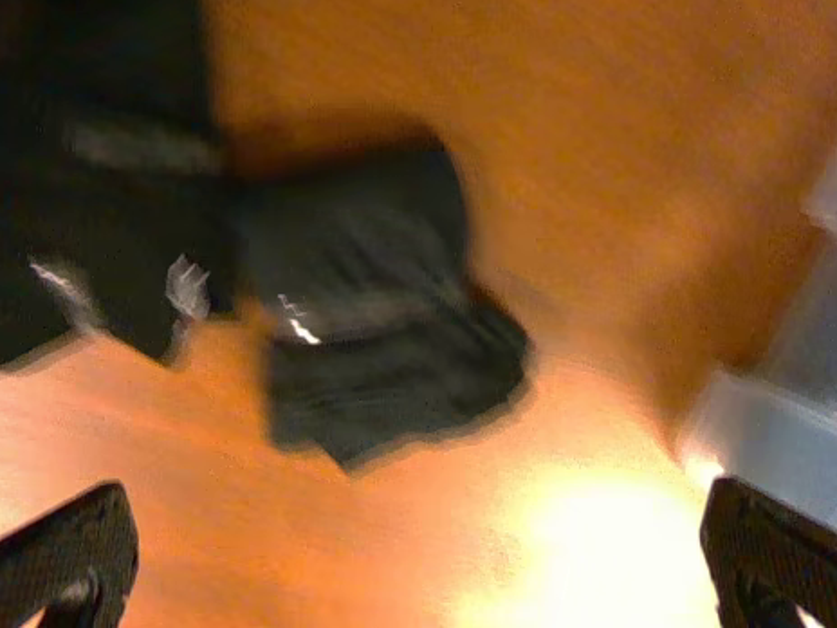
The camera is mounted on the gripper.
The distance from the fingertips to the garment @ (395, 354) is 19.5 centimeters.
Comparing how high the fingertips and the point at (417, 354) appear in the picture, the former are lower.
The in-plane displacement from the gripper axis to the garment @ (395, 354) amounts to 1.4 centimeters to the left and 7.7 centimeters down.
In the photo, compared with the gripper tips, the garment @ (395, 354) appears higher.
